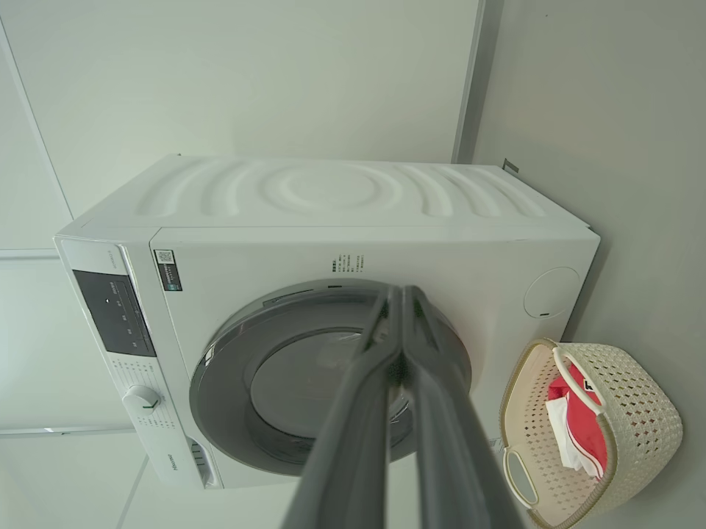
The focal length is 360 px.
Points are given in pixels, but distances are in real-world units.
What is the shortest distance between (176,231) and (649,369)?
74.5 centimetres

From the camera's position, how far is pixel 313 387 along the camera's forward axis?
0.642 meters

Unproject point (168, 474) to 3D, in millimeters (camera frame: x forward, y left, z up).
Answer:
(760, 396, -451)

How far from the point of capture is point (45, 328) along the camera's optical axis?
1332 mm

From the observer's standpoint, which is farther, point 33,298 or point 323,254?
point 33,298

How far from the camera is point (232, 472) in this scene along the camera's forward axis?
72.3cm

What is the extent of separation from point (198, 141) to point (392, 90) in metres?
0.562

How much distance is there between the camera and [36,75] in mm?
977

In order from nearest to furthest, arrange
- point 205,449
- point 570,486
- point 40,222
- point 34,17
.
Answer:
1. point 570,486
2. point 205,449
3. point 34,17
4. point 40,222

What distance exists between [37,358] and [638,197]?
189.0 centimetres

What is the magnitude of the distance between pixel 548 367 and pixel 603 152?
0.391m

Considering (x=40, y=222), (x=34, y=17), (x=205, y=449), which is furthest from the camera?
(x=40, y=222)

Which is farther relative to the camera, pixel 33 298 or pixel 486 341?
pixel 33 298

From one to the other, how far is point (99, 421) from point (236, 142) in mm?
1328

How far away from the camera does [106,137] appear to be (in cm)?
107.0

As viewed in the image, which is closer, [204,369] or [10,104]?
[204,369]

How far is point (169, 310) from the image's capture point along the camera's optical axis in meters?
0.587

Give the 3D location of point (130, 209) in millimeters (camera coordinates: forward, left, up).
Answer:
(659, 383, 93)

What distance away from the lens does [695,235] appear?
1.415 ft

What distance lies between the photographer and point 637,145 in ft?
1.761

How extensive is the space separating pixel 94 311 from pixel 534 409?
76.9 centimetres

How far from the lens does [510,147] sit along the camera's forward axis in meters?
0.948

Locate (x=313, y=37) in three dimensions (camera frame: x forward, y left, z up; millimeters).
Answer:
(959, 98, 576)
